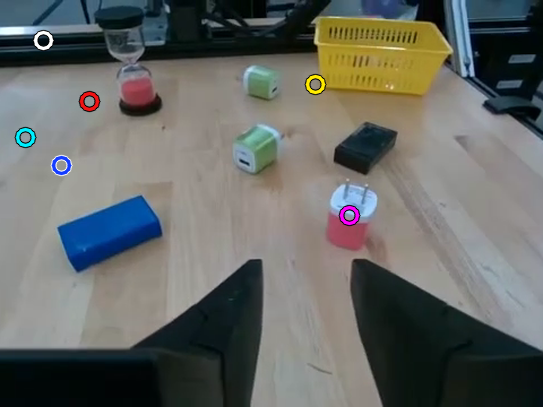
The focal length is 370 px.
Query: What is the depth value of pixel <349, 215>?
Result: ~0.24 m
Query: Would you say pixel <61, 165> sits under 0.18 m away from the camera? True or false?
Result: False
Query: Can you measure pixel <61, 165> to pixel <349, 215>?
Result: ~0.26 m
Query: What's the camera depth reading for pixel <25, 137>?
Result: ~0.36 m
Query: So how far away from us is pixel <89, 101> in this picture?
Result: ~0.42 m
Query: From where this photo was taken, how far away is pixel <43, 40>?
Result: ~0.52 m
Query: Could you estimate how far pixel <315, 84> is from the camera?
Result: ~0.46 m
